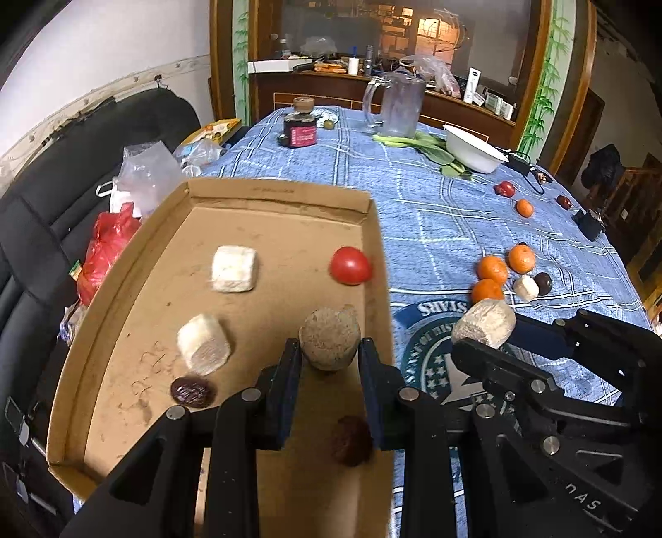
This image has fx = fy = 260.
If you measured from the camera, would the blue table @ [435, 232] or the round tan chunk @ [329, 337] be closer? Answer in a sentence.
Of the two, the blue table @ [435, 232] and the round tan chunk @ [329, 337], the one nearest the camera is the round tan chunk.

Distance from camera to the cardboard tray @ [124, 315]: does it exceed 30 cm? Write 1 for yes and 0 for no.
0

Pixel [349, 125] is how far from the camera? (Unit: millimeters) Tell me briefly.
Pixel [349, 125] appears at a camera distance of 490 mm.

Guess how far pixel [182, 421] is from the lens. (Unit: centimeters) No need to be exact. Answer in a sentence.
From the viewpoint of this photo, pixel [182, 421] is 6 cm away.

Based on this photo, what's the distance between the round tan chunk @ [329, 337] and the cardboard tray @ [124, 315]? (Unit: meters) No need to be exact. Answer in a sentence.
The estimated distance from the cardboard tray @ [124, 315] to the round tan chunk @ [329, 337] is 0.17 m.

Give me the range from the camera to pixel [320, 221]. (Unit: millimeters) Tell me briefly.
Looking through the camera, pixel [320, 221] is about 259 mm away.

